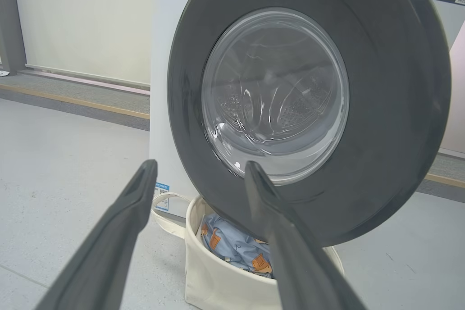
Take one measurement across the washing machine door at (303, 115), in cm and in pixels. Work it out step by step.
True size ≈ 48.4 cm
Edges: (169, 115), (447, 115)
Size in the image = 447 - 169 = 278 px
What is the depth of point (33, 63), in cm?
168.3
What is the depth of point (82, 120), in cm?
141.1
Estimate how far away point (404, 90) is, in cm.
22.7
